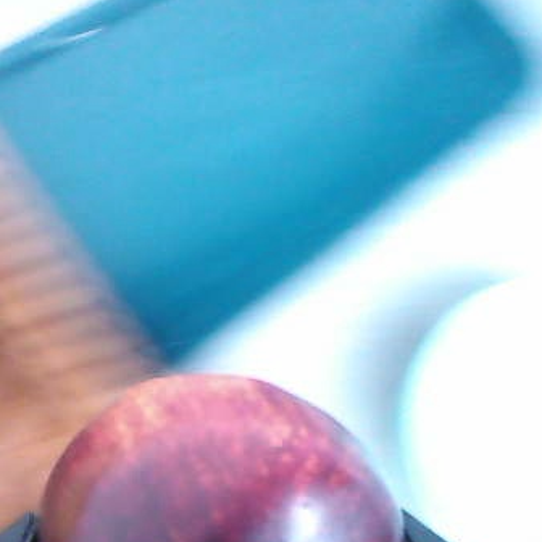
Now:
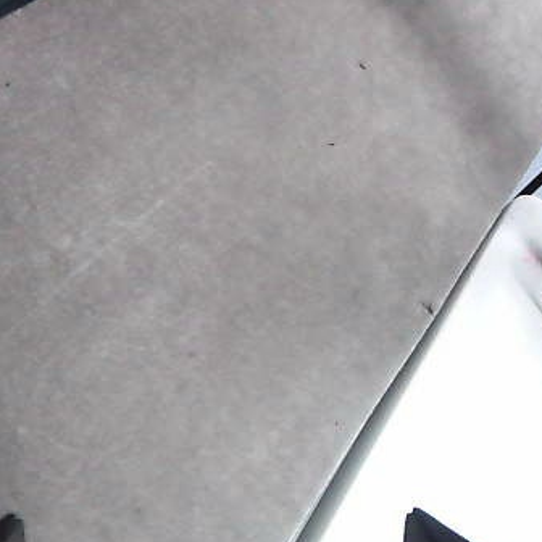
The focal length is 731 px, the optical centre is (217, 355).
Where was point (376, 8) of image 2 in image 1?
out of view
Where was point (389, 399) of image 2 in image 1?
out of view
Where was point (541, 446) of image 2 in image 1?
out of view
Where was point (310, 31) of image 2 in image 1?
out of view
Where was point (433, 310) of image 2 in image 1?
out of view
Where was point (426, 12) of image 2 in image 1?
out of view
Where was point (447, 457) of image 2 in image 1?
out of view
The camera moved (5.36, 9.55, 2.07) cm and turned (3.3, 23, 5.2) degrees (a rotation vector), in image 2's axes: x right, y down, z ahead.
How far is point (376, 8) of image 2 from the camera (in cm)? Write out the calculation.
Match in image 1: out of view, so can't triangulate
Depth by eye ≈ 47.9 cm
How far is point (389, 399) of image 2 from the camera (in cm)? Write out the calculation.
Match in image 1: out of view, so can't triangulate
Depth by eye ≈ 37.3 cm
